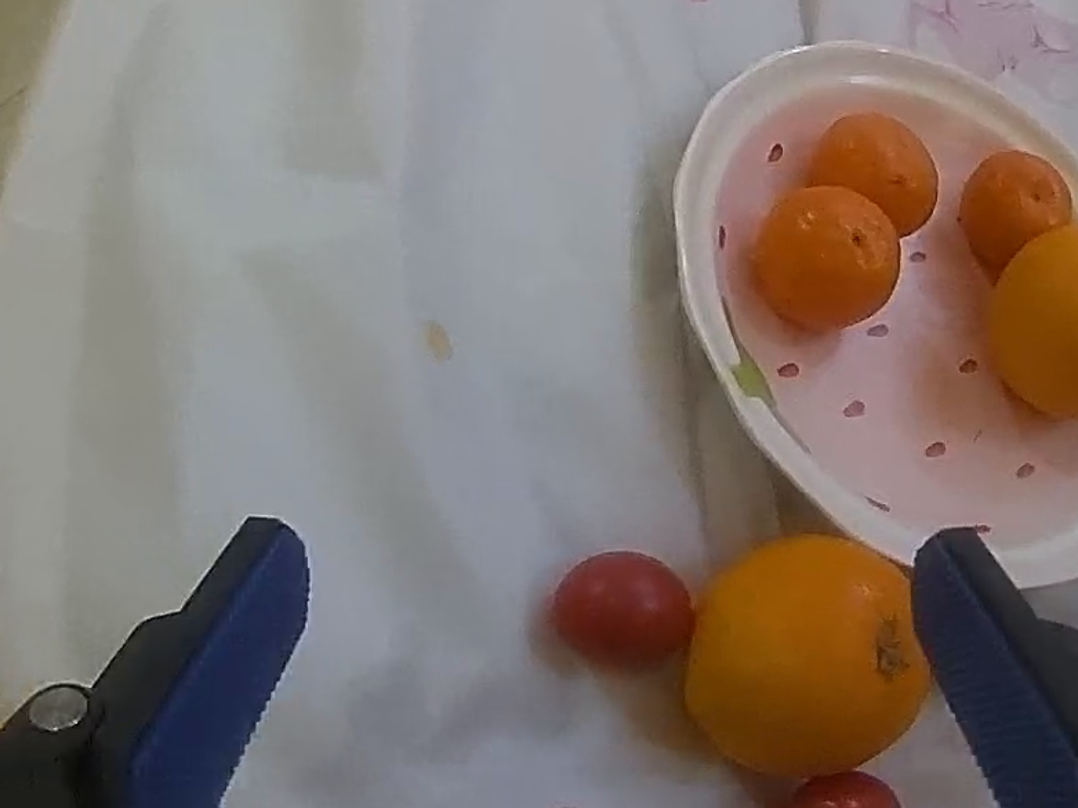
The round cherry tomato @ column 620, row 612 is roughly 3.4 cm across.
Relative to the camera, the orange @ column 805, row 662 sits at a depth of 17.4 cm.
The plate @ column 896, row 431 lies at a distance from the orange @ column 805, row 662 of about 10.1 cm.
